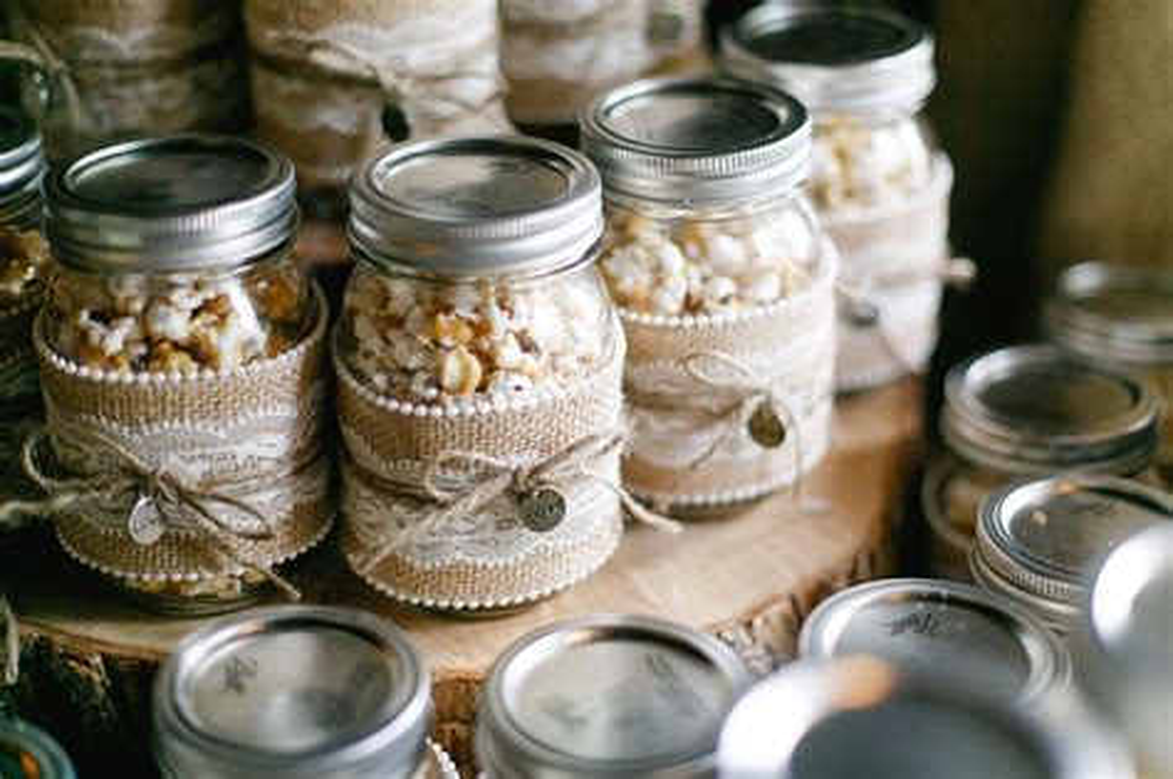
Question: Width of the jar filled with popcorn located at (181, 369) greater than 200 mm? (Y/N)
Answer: N

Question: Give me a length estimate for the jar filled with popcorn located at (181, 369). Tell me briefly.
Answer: close to 136 mm

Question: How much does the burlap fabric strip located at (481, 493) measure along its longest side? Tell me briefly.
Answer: 80 mm.

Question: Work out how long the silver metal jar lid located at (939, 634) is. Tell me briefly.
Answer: That's around 72 mm.

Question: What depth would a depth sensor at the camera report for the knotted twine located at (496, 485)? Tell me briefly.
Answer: I'd say 729 mm.

